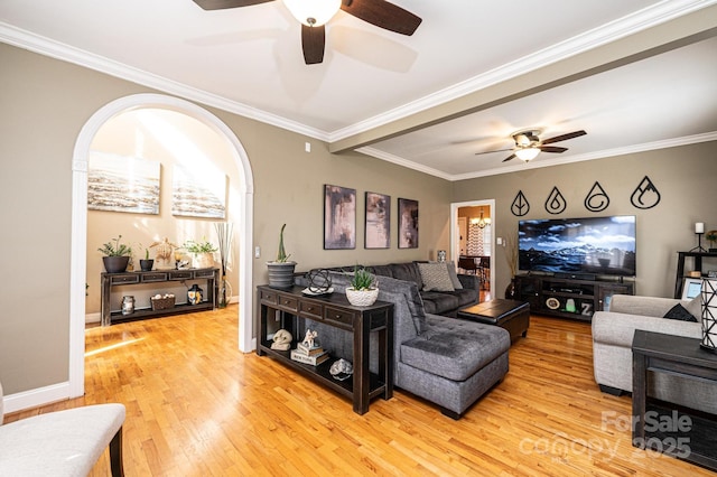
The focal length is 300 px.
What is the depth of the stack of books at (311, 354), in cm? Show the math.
Opposite edges: (290, 352), (327, 358)
Actual span: about 35.7 cm
Span in the image = sqrt((327 - 290)^2 + (358 - 352)^2) = 37 px
Depth = focal length * actual span / span in the image = 300 * 35.7 / 37 = 289.5 cm
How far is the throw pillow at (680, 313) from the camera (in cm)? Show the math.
Opposite edges: (663, 317), (697, 321)
Actual span: about 26.9 cm
Span in the image = sqrt((697 - 663)^2 + (321 - 317)^2) = 34 px
Depth = focal length * actual span / span in the image = 300 * 26.9 / 34 = 237.4 cm
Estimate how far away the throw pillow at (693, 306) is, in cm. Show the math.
Opposite edges: (699, 294), (698, 321)
Actual span: about 20.9 cm
Span in the image = sqrt((699 - 698)^2 + (321 - 294)^2) = 27 px
Depth = focal length * actual span / span in the image = 300 * 20.9 / 27 = 232.2 cm
